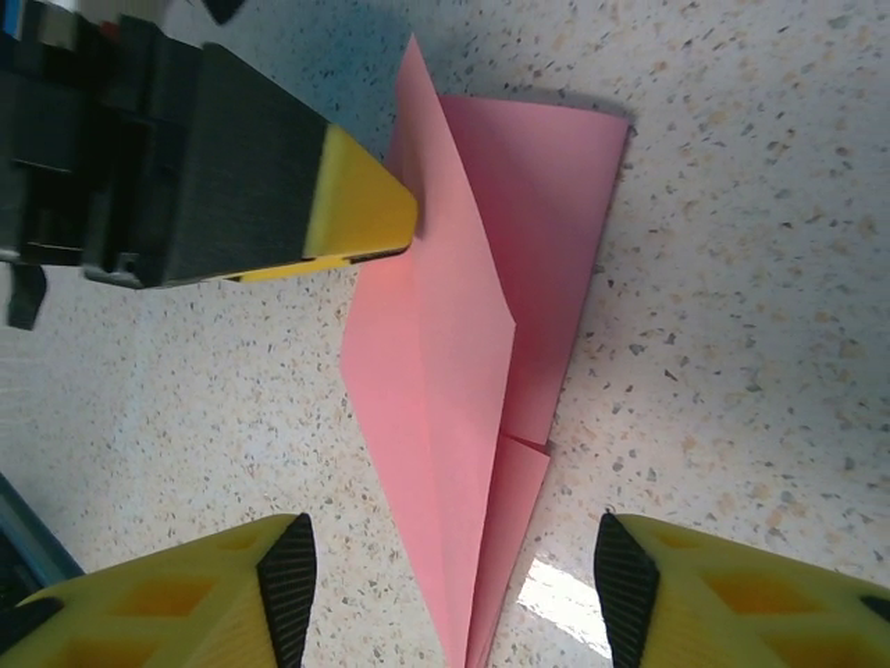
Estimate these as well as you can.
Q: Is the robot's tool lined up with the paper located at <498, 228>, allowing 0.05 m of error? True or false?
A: true
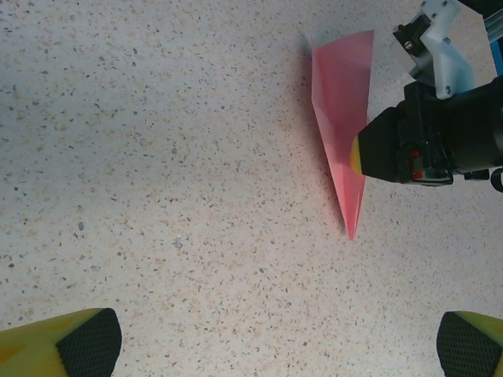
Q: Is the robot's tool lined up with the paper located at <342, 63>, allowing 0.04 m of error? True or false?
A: false
